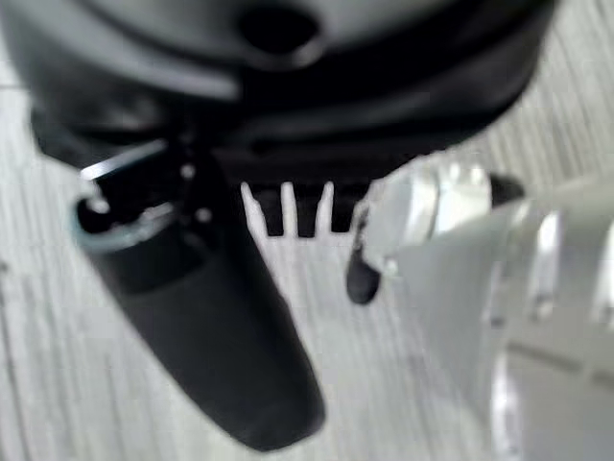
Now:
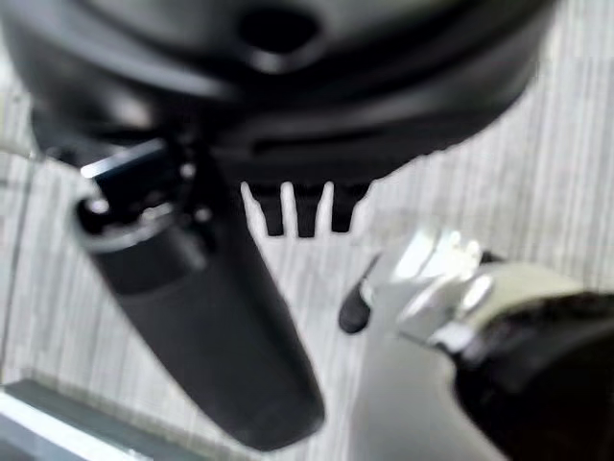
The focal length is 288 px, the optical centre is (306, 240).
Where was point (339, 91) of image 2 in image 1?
on the gripper
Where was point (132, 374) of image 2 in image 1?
[186, 449]
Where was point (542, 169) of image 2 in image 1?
hidden
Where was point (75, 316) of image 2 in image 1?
[105, 417]
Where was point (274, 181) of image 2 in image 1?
on the gripper
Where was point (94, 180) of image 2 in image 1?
on the gripper
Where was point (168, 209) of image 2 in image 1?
on the gripper
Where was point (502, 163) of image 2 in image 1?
hidden
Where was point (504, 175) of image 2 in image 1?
hidden
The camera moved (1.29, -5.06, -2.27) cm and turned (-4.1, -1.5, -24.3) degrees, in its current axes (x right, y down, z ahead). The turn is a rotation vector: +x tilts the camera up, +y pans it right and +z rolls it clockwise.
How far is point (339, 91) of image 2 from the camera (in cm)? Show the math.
Same point in image 1: it moves with the camera, so can't triangulate
Estimated depth ≈ 4.7 cm
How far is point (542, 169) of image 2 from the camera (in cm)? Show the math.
Same point in image 1: hidden, so can't triangulate
Estimated depth ≈ 50.8 cm
